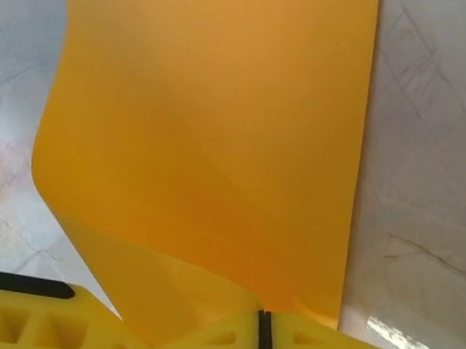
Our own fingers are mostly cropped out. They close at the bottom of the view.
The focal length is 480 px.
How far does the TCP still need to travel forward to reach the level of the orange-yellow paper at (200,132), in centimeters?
3.2
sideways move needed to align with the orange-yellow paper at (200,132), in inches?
left: 0.6
